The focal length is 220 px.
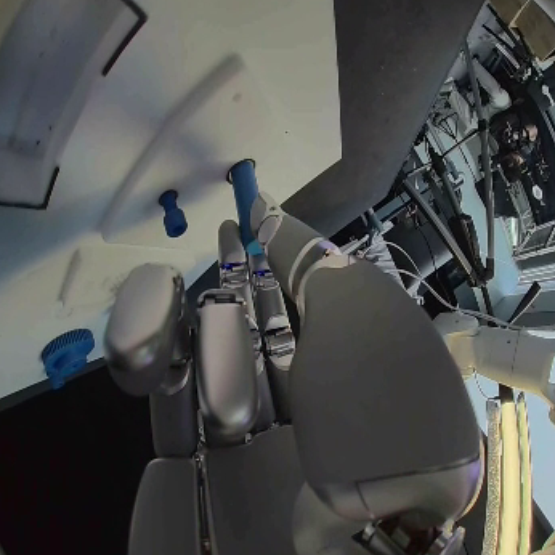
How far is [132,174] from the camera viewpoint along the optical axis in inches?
3.79

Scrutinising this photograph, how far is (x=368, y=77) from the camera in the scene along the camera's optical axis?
130 millimetres

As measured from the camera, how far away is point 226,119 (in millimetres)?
106

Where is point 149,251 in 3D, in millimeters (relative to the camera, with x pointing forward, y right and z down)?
(158, -101, -18)

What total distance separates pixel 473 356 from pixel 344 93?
44.6cm

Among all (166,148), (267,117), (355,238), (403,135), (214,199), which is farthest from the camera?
(355,238)

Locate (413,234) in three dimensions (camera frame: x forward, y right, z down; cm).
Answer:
(131.0, 93.8, -25.5)

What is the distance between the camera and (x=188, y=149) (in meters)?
0.106

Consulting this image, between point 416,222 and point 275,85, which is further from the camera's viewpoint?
point 416,222

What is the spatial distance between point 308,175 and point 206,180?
12.4 centimetres

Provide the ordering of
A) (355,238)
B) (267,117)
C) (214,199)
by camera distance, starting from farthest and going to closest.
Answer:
(355,238), (214,199), (267,117)

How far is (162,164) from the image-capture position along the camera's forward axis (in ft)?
0.337

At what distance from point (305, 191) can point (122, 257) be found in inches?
7.93

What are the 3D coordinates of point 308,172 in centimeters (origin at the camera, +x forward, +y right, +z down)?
(21.7, 3.1, -8.9)

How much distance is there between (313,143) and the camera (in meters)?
0.175

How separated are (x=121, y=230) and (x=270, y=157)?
11.2cm

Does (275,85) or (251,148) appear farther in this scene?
(251,148)

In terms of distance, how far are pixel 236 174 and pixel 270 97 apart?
0.145 ft

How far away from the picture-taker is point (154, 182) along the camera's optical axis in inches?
4.26

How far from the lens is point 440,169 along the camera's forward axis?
49.4 centimetres

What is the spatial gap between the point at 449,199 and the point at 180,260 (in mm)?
689

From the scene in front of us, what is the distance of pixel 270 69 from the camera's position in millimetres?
95
